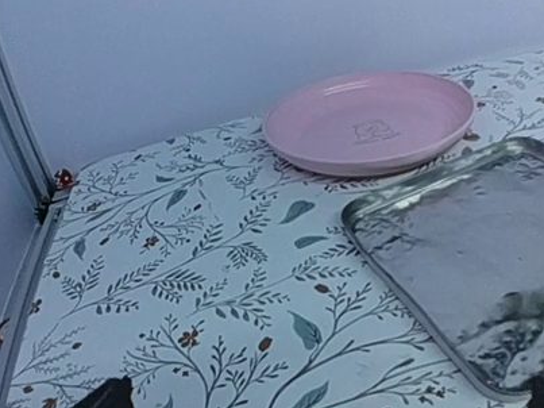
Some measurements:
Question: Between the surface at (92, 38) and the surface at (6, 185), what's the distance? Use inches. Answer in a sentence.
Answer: distance from the surface at (92, 38) to the surface at (6, 185) is roughly 7.3 in

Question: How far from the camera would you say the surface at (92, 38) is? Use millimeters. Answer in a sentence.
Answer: The camera is separated from the surface at (92, 38) by 463 mm.

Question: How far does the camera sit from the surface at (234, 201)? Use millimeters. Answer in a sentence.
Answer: The camera sees the surface at (234, 201) at a depth of 378 mm.

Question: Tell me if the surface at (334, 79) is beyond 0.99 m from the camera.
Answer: no

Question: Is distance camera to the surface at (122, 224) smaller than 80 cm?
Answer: yes

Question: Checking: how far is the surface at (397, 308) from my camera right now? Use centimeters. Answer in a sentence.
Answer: The surface at (397, 308) has a depth from the camera of 24.6 cm.

